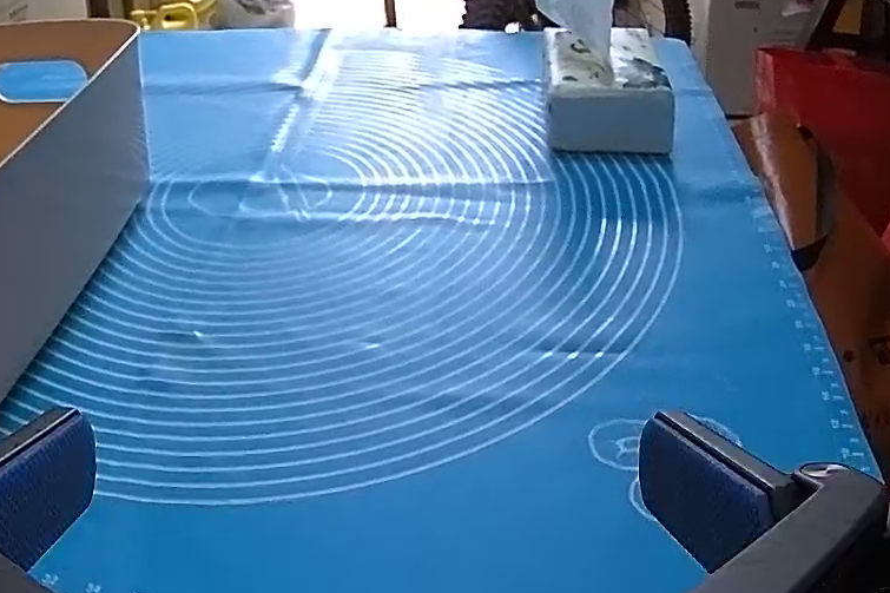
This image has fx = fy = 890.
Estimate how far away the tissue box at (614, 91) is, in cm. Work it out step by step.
Actual size: about 8.8 cm
Endpoints: (546, 91), (671, 91)
Apparent size = 671 - 546 = 125 px
Distance = focal length * actual size / apparent size = 890 * 8.8 / 125 = 62.7 cm
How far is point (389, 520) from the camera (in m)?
0.343
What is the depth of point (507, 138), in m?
0.639
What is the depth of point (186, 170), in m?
0.621
